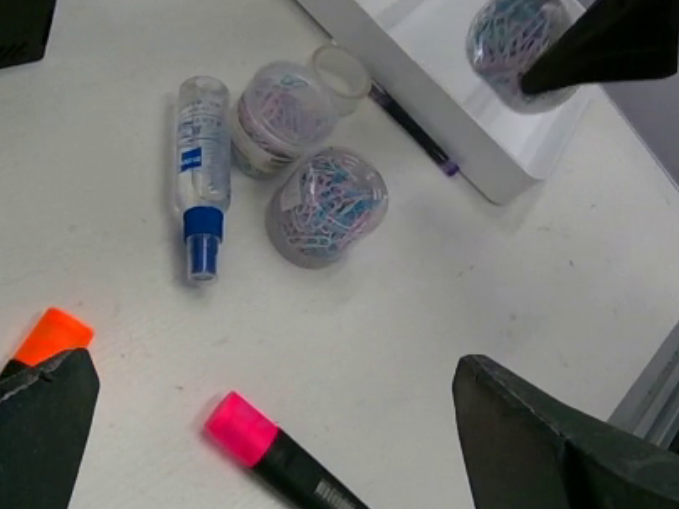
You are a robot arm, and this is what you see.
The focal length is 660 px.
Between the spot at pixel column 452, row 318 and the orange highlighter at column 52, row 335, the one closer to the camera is the orange highlighter at column 52, row 335.
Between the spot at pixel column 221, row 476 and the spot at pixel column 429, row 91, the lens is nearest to the spot at pixel column 221, row 476.
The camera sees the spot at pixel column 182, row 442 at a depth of 32.9cm.
